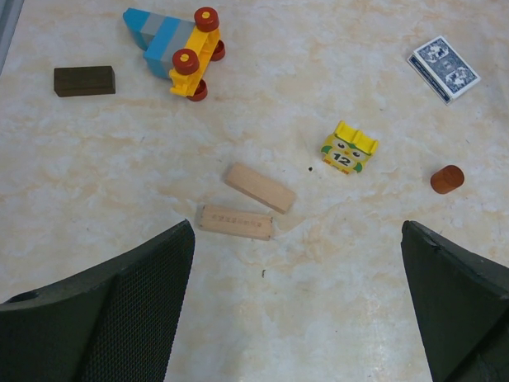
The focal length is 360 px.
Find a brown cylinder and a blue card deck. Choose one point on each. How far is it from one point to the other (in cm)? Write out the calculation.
Brown cylinder: at (448, 177), depth ≈ 42.8 cm
Blue card deck: at (448, 74), depth ≈ 50.0 cm
Offset in the image plane ≈ 15.0 cm
Depth offset = 50.0 - 42.8 = 7.2 cm
Straight-line distance = sqrt(offset in the image plane^2 + depth offset^2) = sqrt(15.0^2 + 7.2^2) = 16.6 cm
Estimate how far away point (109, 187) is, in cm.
37.7
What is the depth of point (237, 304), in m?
0.363
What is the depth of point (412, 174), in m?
0.455
